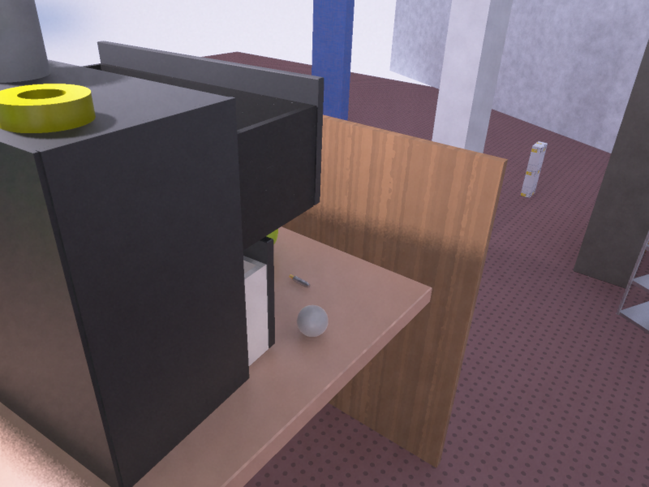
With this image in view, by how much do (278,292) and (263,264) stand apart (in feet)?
0.622

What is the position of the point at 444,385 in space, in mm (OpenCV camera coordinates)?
(270, 318, 1138)

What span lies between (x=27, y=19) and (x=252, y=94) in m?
0.243

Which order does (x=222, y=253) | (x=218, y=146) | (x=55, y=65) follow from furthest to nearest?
(x=55, y=65) > (x=222, y=253) > (x=218, y=146)

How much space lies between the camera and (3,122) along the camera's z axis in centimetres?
34.8

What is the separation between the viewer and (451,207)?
0.959m

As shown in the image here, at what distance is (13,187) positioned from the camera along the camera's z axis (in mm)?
347

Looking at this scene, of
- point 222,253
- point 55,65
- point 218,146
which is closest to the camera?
point 218,146

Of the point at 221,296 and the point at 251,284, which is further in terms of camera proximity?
the point at 251,284

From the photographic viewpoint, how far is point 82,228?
357 millimetres

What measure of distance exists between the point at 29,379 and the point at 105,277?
18.6 centimetres

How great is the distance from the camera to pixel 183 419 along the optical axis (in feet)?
1.729

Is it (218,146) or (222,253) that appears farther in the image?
(222,253)

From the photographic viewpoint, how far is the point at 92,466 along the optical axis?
492 millimetres

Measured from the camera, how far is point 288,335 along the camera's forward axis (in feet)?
2.264

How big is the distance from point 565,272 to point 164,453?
1951 millimetres

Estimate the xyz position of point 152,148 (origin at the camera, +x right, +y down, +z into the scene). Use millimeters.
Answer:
(-132, -73, 390)

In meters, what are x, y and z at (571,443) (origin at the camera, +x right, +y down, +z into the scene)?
(0.651, 0.527, 1.337)

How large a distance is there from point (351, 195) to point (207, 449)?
0.676m

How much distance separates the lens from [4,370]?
51.8cm

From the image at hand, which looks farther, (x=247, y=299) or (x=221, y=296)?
(x=247, y=299)

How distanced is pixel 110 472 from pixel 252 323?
0.212 m

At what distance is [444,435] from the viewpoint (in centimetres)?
121.1
